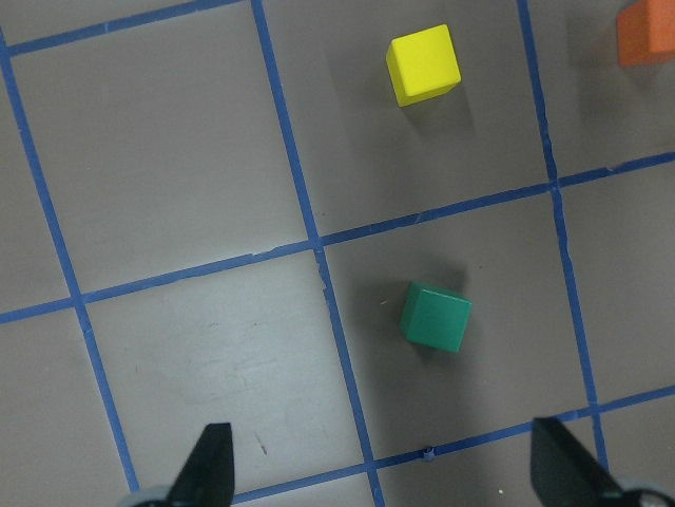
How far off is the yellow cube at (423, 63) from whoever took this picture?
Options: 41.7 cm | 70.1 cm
41.7 cm
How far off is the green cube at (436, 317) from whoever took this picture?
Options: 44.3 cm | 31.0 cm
44.3 cm
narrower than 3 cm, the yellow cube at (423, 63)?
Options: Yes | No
No
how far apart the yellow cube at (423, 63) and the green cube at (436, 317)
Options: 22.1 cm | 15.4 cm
22.1 cm
